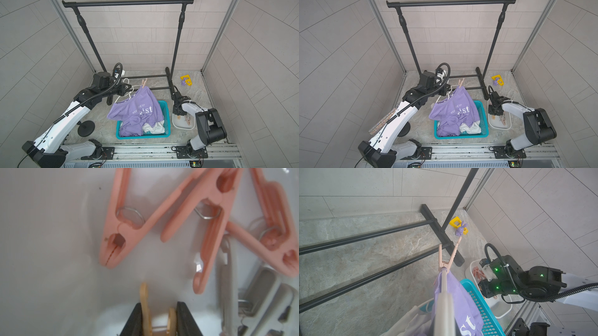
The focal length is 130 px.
The range from the camera to the tan pin at (x=146, y=314) is 87 millimeters.
